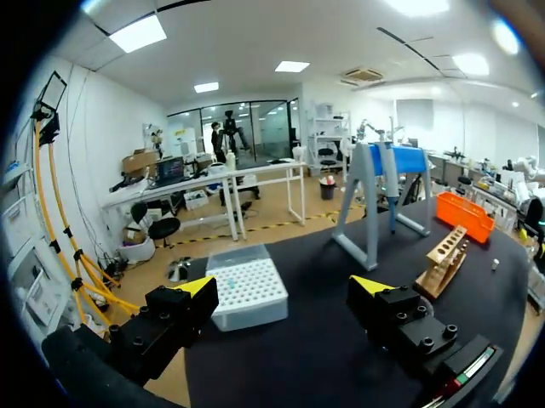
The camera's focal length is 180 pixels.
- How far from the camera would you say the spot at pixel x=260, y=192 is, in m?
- I'd say 3.45 m.
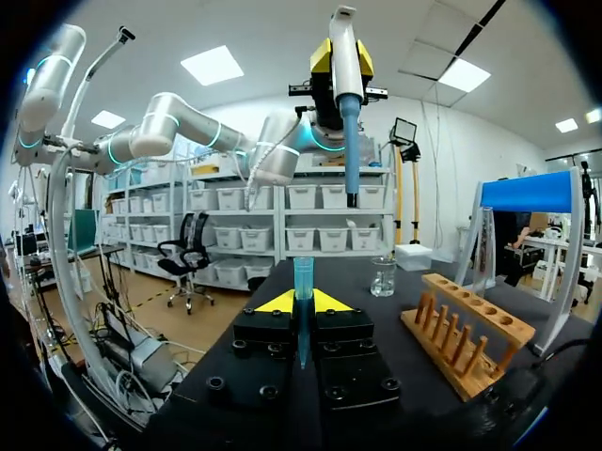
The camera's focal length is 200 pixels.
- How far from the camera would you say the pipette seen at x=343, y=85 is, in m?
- I'd say 0.13 m.
